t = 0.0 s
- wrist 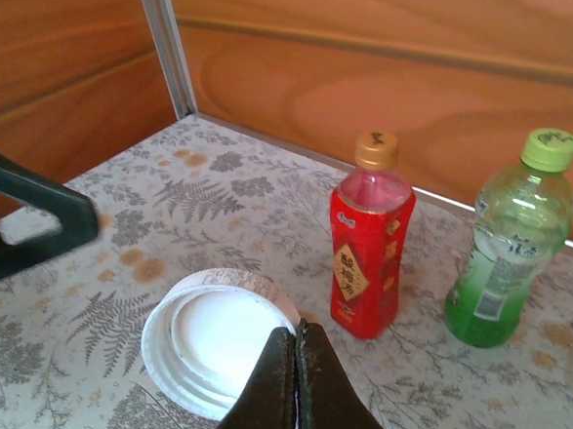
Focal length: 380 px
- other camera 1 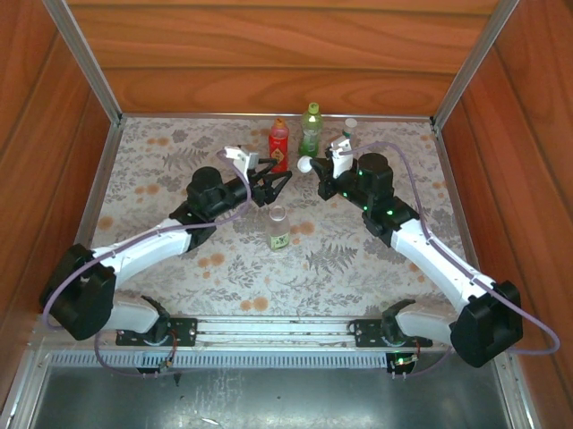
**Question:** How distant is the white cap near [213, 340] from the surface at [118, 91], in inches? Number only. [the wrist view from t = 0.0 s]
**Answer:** 30.4

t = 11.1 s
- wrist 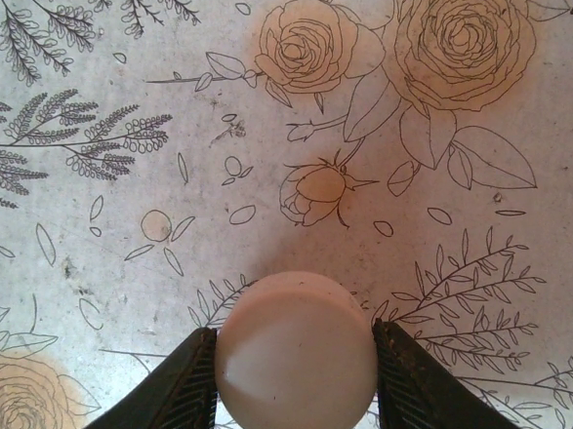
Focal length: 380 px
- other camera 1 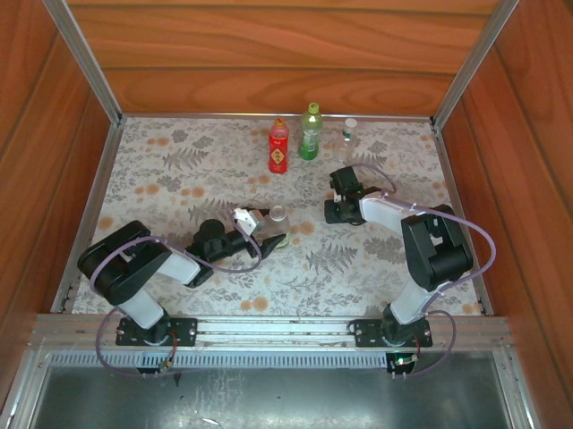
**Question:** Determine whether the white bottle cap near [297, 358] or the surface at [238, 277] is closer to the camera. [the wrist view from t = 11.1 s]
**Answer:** white bottle cap near [297, 358]

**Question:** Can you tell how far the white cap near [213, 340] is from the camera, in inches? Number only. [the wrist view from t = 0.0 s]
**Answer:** 4.0

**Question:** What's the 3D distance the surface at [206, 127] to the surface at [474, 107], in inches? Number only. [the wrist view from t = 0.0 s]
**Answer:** 19.6

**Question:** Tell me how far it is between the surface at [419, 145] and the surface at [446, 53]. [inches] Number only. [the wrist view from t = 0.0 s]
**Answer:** 5.2

